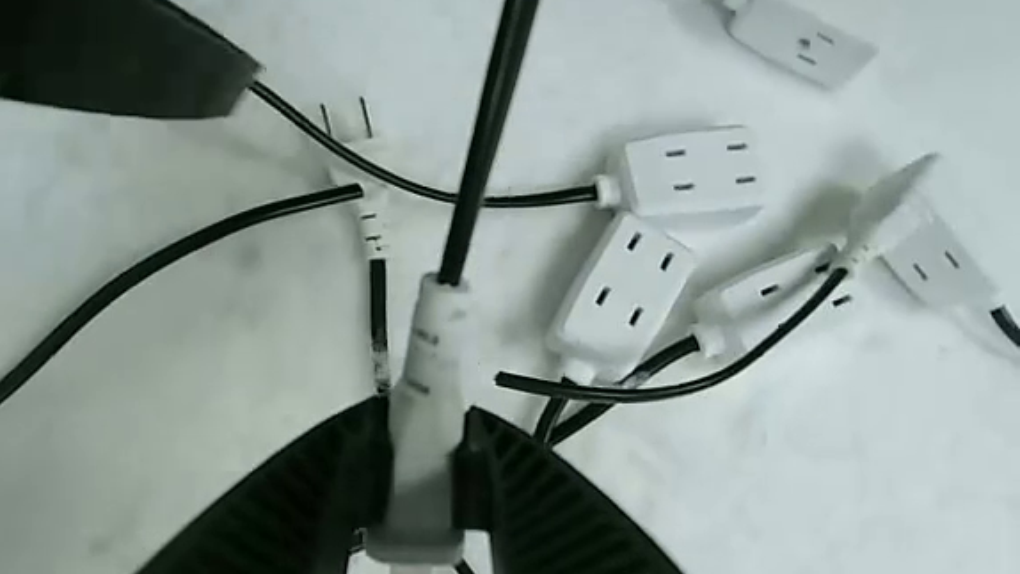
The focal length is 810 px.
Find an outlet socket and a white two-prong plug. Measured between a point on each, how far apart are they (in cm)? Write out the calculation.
Outlet socket: at (692, 175), depth: about 26.9 cm
White two-prong plug: at (425, 349), depth: about 12.1 cm
Gap across the image: about 10.0 cm
Depth gap = 26.9 - 12.1 = 14.8 cm
Total distance = sqrt(gap across the image^2 + depth gap^2) = sqrt(10.0^2 + 14.8^2) = 17.9 cm
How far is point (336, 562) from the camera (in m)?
0.105
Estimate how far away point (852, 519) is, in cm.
26.3
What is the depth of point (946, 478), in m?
0.272
